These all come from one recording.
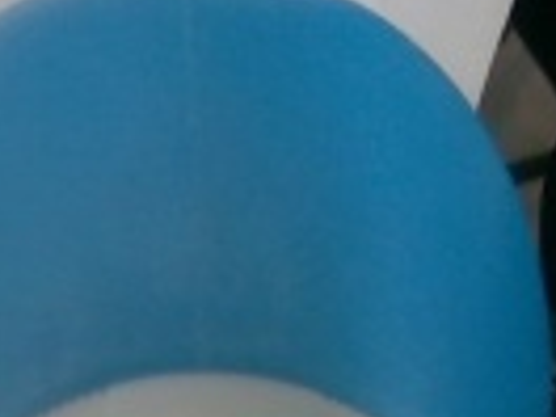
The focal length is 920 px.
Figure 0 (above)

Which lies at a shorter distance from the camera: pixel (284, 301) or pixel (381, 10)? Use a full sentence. In the comparison between pixel (284, 301) and pixel (381, 10), the closer to the camera is pixel (284, 301).
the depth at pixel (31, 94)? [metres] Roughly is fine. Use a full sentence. Along the camera's viewing axis, pixel (31, 94) is 0.08m out.
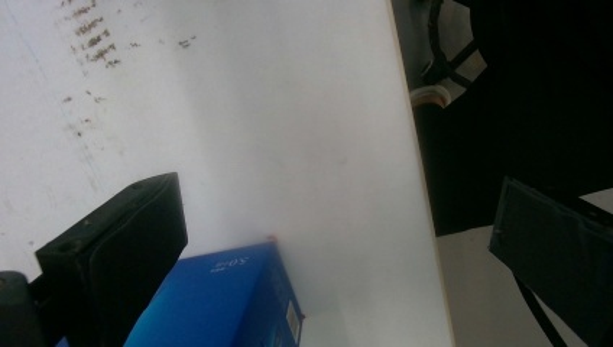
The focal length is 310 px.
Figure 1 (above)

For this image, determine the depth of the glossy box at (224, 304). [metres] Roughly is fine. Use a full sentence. The glossy box at (224, 304) has a depth from the camera of 0.23m.
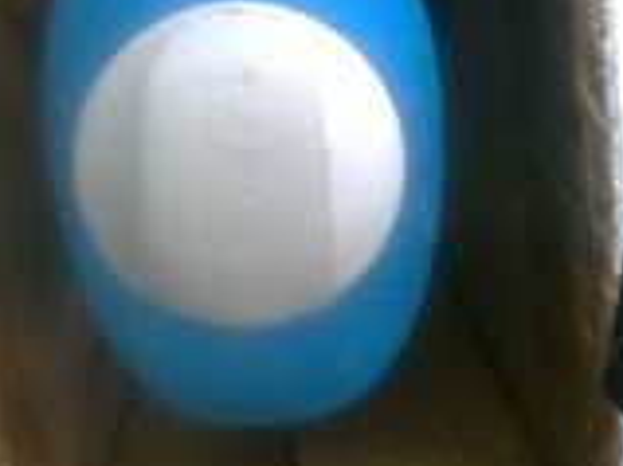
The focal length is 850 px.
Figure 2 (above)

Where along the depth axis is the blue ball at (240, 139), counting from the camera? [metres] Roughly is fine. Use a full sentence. The z-distance from the camera to the blue ball at (240, 139) is 0.08m.
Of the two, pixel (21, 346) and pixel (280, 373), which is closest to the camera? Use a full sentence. Between pixel (21, 346) and pixel (280, 373), the one that comes first in depth is pixel (280, 373).
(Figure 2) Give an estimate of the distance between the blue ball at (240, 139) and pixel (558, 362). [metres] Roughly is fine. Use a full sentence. The actual distance between the blue ball at (240, 139) and pixel (558, 362) is close to 0.07m.
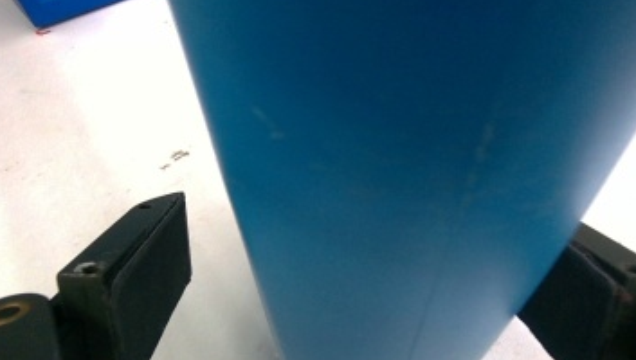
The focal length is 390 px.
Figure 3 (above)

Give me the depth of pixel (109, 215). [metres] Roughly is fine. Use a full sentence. From the lens, pixel (109, 215) is about 0.18m away.
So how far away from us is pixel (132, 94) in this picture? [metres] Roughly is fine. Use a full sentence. In this image, the depth of pixel (132, 94) is roughly 0.23m.
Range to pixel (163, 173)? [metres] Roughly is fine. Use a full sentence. The depth at pixel (163, 173) is 0.19m.
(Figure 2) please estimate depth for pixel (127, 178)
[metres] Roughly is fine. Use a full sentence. Pixel (127, 178) is at a depth of 0.09m.
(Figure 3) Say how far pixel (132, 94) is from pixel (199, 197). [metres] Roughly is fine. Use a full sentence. The real-world distance between pixel (132, 94) and pixel (199, 197) is approximately 0.10m.
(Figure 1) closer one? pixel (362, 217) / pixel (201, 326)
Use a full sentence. Between pixel (362, 217) and pixel (201, 326), the one more in the foreground is pixel (201, 326).
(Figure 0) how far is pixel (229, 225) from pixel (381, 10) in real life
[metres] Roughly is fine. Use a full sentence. distance from pixel (381, 10) to pixel (229, 225) is roughly 0.26m
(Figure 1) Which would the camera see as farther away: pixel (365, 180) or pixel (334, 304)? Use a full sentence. Depth comparison of pixel (365, 180) and pixel (334, 304): the farther is pixel (334, 304).
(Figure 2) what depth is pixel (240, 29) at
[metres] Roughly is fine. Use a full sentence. The distance from the camera to pixel (240, 29) comes out to 0.08m.
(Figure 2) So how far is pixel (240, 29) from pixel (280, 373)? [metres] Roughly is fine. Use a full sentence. The Euclidean distance from pixel (240, 29) to pixel (280, 373) measures 0.05m.
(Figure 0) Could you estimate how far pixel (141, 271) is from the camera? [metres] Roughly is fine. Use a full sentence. Looking through the camera, pixel (141, 271) is about 0.07m away.
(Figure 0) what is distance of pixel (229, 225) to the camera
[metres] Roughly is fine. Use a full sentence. The distance from the camera to pixel (229, 225) is 0.07m.
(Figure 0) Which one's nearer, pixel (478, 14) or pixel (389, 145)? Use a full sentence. Between pixel (478, 14) and pixel (389, 145), the one closer to the camera is pixel (389, 145).
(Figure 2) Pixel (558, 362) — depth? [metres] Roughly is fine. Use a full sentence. Relative to the camera, pixel (558, 362) sits at a depth of 0.13m.
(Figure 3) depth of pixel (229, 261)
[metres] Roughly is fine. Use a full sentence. Measured from the camera, pixel (229, 261) is 0.16m away.
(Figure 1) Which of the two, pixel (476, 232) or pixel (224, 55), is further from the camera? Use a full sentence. Given pixel (476, 232) and pixel (224, 55), the farther one from the lens is pixel (476, 232).
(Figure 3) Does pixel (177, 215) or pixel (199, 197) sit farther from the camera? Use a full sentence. Of pixel (177, 215) and pixel (199, 197), the camera is farther from pixel (199, 197).
